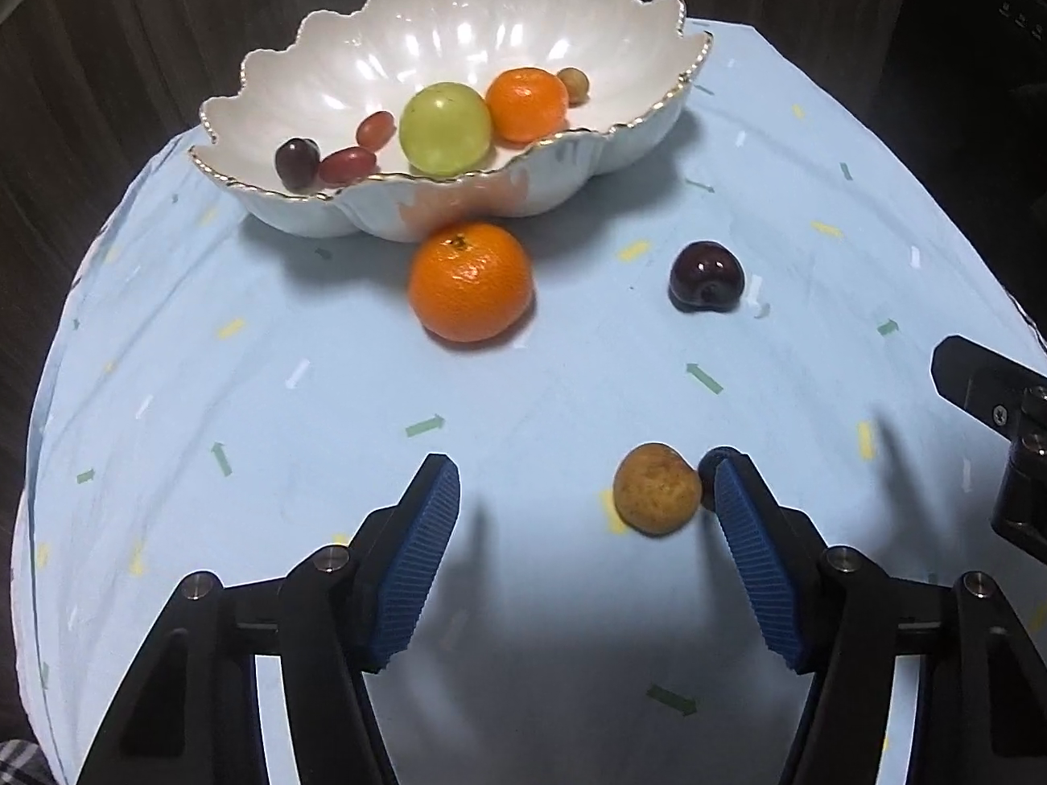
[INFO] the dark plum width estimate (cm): 3.0
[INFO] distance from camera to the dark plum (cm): 18.5
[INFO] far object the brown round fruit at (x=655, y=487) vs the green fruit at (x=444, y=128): green fruit
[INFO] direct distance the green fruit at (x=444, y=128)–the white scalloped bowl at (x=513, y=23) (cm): 16.4
